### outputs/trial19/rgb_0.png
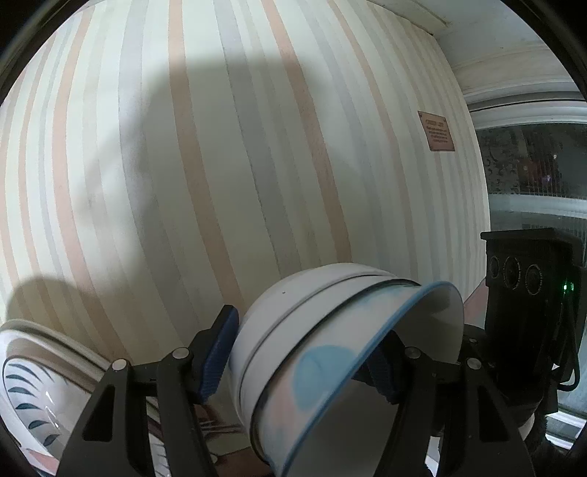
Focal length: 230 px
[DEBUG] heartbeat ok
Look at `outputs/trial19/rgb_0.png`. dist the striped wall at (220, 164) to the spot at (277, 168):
1.4 in.
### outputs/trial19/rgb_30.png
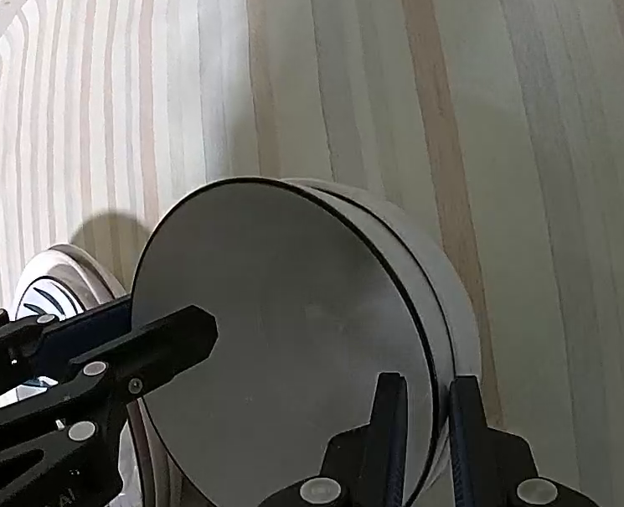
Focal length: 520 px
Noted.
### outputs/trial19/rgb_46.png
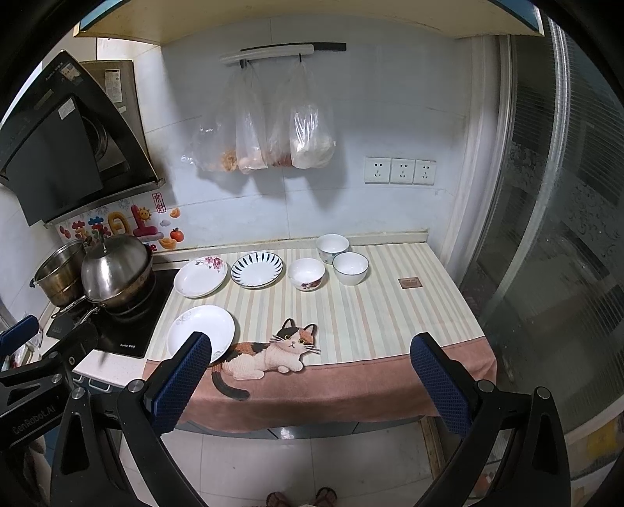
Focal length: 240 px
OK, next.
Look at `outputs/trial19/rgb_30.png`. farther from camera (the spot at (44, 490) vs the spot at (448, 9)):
The spot at (448, 9).
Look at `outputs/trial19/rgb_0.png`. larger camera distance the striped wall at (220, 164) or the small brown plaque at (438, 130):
The small brown plaque.
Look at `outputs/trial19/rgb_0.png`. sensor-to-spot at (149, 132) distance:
3.9 in.
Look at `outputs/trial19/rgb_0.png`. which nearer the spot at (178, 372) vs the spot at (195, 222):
The spot at (178, 372).
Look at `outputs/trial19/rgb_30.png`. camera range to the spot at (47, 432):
4.3 in.
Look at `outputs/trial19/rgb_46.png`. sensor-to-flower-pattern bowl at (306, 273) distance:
30.4 in.
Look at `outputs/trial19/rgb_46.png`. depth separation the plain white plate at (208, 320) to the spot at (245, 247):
9.3 in.
